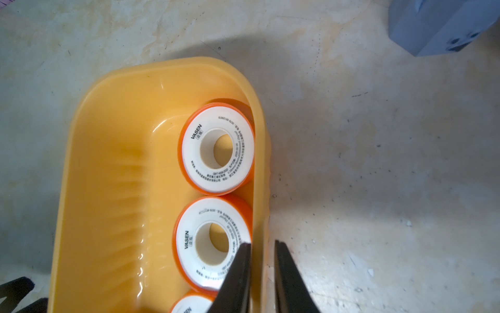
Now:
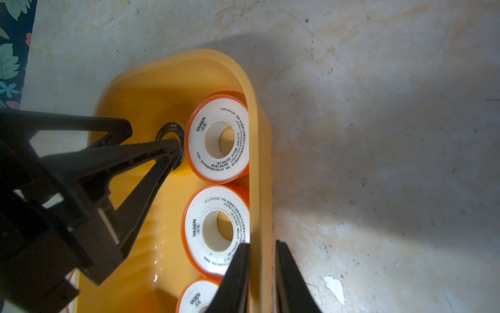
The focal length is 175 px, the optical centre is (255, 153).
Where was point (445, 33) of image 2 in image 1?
[319, 47]
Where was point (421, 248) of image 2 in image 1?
[328, 222]
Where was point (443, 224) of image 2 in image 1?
[340, 199]
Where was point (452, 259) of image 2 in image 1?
[350, 225]
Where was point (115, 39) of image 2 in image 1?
[49, 79]
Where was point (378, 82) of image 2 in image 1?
[279, 91]
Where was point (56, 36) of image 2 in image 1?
out of view
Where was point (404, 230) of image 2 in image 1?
[314, 210]
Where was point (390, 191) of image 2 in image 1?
[300, 180]
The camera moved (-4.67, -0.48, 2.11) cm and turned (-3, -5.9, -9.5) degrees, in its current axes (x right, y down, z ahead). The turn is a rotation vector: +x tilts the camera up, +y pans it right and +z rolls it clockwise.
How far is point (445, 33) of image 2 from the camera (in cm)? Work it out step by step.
Match in image 1: (319, 47)
Lens distortion: small, but non-square pixels can throw off triangulation
Depth ≈ 12.1 cm
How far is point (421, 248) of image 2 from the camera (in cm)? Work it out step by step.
Match in image 1: (328, 222)
Lens distortion: small, but non-square pixels can throw off triangulation
Depth ≈ 11.7 cm
